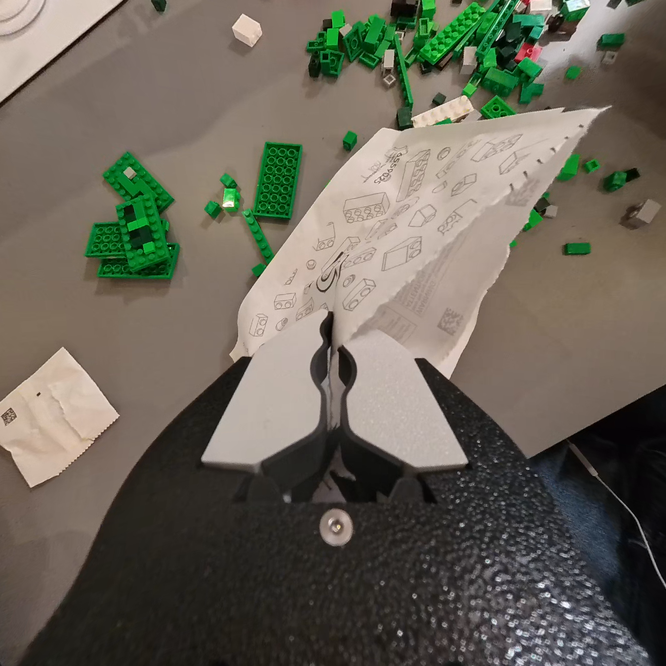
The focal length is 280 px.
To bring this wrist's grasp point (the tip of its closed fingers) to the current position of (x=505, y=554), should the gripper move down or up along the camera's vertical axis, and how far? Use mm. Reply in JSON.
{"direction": "down", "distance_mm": 46}

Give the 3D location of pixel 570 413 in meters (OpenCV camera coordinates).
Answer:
(0.171, 0.058, 0.201)

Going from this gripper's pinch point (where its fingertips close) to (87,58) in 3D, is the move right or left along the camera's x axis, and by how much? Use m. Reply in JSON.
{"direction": "left", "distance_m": 0.233}

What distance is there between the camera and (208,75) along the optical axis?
0.252 meters

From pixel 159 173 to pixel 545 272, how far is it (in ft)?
1.087

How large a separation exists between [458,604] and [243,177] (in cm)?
28.2

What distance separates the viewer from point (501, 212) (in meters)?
0.107

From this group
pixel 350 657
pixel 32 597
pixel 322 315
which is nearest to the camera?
pixel 350 657

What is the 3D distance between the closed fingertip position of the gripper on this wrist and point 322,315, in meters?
0.026

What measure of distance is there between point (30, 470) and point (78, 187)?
0.245 m

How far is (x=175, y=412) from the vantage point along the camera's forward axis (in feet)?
0.741

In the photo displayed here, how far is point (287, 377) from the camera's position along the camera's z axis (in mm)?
87

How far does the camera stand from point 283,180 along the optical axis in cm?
23.0

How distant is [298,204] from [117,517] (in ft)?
0.757

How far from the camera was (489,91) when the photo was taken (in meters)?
0.230

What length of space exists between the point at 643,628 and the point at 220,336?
1.528ft

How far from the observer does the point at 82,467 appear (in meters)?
0.228

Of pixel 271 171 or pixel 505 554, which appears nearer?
pixel 505 554

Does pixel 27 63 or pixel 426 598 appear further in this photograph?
pixel 27 63

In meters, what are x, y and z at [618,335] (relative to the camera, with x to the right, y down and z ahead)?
(0.207, 0.002, 0.203)

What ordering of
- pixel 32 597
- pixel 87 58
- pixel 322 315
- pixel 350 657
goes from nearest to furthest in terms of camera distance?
pixel 350 657
pixel 322 315
pixel 32 597
pixel 87 58

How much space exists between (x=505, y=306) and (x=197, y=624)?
237 mm

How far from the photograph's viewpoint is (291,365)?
3.63 inches

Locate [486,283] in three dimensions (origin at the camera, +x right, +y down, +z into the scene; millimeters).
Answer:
(70, -23, 128)

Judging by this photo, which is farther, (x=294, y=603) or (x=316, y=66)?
(x=316, y=66)

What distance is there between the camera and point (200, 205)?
0.793 ft

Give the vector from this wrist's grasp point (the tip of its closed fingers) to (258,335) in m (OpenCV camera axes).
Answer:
(-0.051, 0.011, 0.048)
